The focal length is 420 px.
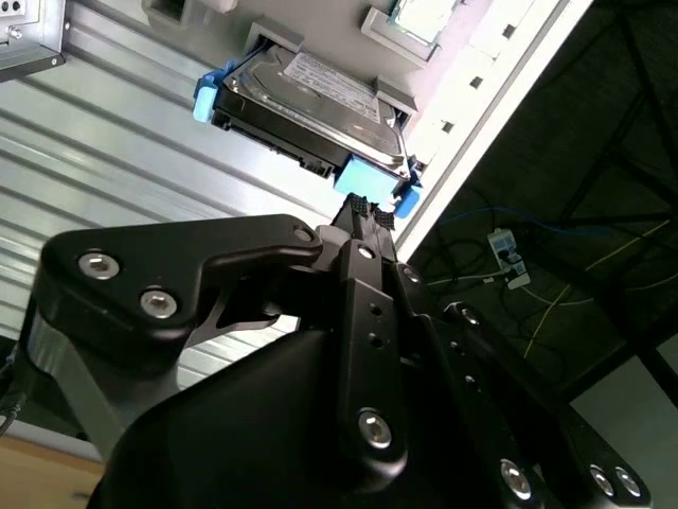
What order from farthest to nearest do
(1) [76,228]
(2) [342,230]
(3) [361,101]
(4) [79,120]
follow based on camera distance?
(1) [76,228]
(4) [79,120]
(3) [361,101]
(2) [342,230]

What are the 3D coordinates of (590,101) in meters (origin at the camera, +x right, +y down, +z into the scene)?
(0.664, -0.396, 1.088)

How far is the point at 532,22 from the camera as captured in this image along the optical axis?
300 millimetres

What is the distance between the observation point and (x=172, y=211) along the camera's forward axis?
15.82 inches

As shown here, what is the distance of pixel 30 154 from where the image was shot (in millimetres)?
376

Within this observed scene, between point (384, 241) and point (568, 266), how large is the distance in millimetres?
1389

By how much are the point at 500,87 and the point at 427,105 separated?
0.058 metres

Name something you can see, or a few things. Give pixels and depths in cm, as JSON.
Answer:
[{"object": "ribbed metal table", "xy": [116, 139], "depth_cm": 36.4}, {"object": "pale grey holder", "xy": [395, 95], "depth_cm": 30.0}, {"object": "disk", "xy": [313, 101], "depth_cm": 21.7}]

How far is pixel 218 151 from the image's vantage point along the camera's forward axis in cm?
36.6

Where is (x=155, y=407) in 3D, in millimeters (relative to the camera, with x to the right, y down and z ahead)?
(-27, 23, 61)

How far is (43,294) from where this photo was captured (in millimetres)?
69

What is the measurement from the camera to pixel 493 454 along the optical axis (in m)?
0.069

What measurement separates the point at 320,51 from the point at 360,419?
0.302 meters

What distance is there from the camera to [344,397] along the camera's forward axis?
6.7 centimetres

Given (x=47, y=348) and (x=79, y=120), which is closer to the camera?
(x=47, y=348)

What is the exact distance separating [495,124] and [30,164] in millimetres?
415

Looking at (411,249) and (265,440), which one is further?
(411,249)

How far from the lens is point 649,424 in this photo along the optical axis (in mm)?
1361
